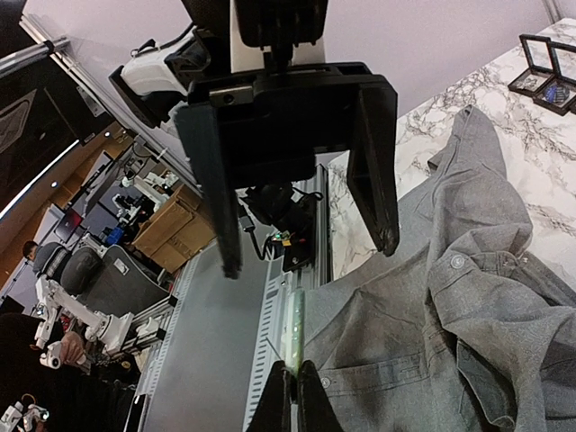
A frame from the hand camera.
Let me know the depth of the spot at pixel [391, 184].
Around 12.6 cm.
From this vantage point, how far off is the spot at pixel [138, 211]?
That's 342.2 cm.
How far is the spot at pixel [198, 146] from me, looking through this camera?
Around 12.7 cm.
between the spot at pixel [295, 80] and the spot at pixel [345, 289] which is further from camera
That's the spot at pixel [345, 289].
What depth does the camera see the spot at pixel [541, 202] at?
Depth: 27.2 cm.
If I'm looking through this camera, how far away is the spot at pixel [318, 120]?
Close to 15.4 cm.
